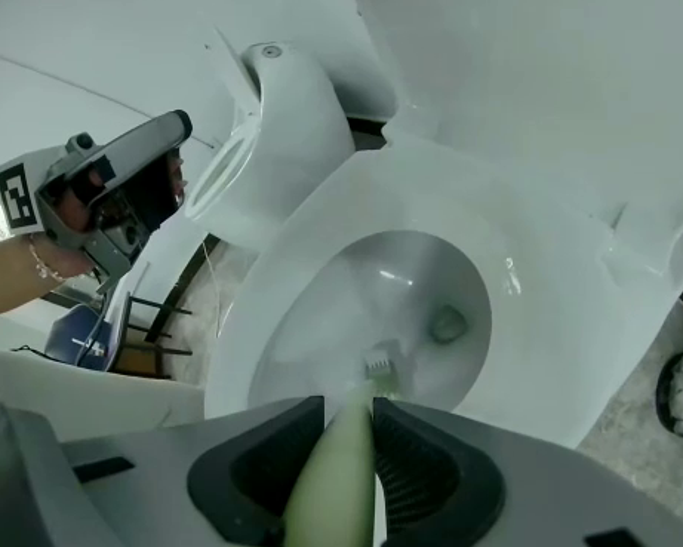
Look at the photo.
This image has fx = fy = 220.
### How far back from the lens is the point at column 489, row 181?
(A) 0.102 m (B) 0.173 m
(B) 0.173 m

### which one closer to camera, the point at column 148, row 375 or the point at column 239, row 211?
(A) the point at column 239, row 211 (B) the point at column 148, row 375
(A) the point at column 239, row 211

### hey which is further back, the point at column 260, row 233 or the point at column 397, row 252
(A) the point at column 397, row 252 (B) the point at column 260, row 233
(B) the point at column 260, row 233

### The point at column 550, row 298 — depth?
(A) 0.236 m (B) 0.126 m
(B) 0.126 m

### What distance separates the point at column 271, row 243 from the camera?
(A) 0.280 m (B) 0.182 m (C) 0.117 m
(A) 0.280 m

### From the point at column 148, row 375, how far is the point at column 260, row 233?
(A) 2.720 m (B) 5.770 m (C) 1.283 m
(C) 1.283 m

